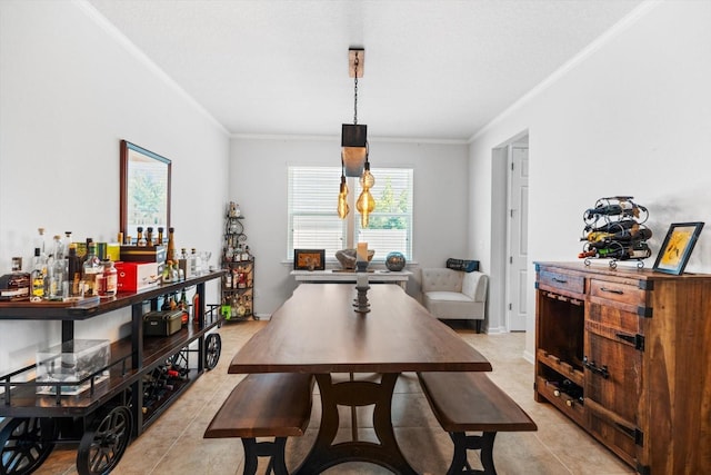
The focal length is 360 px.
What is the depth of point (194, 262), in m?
3.080
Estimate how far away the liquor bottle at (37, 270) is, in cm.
183.1
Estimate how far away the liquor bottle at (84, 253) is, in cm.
207.0
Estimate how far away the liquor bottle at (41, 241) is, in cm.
199.4
